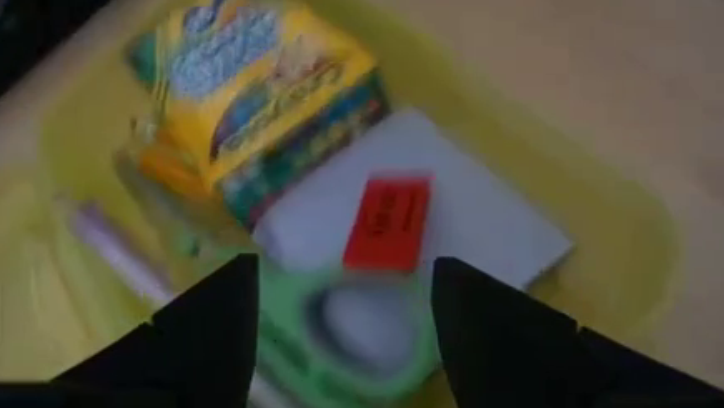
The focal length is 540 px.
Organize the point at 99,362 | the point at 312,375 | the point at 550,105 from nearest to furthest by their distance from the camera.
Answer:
the point at 99,362 < the point at 312,375 < the point at 550,105

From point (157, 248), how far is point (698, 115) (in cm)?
20.0

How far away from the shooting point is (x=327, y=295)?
0.176 m

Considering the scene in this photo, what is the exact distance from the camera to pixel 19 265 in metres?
0.247

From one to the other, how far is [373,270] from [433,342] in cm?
2.6

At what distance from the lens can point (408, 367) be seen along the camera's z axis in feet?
0.507

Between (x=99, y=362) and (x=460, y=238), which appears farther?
(x=460, y=238)

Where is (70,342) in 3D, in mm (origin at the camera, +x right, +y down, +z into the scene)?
(-126, 60, 221)

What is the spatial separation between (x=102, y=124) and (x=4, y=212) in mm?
73

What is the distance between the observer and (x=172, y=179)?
22.5 cm

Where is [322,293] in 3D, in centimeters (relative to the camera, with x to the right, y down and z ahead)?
(-1.4, 2.9, 17.7)

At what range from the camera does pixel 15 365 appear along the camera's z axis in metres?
0.225

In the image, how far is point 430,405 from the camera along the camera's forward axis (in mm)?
165

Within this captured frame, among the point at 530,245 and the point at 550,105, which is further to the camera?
the point at 550,105

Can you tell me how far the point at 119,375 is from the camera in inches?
2.30

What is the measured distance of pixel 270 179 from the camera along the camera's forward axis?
0.637ft

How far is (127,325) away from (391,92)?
0.143 m

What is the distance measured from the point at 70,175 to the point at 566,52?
0.230 metres

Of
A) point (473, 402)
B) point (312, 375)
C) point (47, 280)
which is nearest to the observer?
point (473, 402)

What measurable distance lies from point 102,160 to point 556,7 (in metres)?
0.211

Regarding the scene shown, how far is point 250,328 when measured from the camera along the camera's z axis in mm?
92

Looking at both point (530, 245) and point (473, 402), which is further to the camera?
point (530, 245)

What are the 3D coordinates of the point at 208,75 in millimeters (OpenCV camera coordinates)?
(-63, -53, 215)
